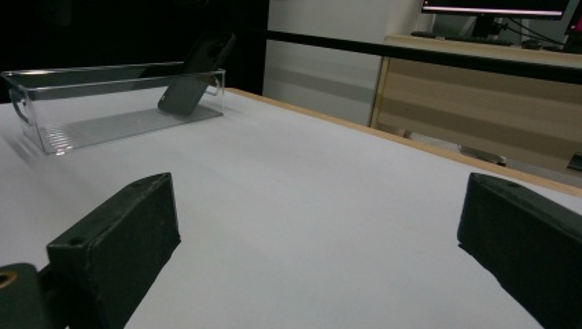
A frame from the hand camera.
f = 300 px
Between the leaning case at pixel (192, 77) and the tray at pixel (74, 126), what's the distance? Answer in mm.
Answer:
162 mm.
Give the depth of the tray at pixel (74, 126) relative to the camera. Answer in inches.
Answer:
13.2 in.
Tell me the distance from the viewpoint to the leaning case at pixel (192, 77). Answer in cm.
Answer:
42.9 cm.
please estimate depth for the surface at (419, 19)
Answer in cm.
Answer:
165.4 cm.
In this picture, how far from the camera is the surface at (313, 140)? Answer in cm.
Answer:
42.9 cm.
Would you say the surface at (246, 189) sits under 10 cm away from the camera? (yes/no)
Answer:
No.
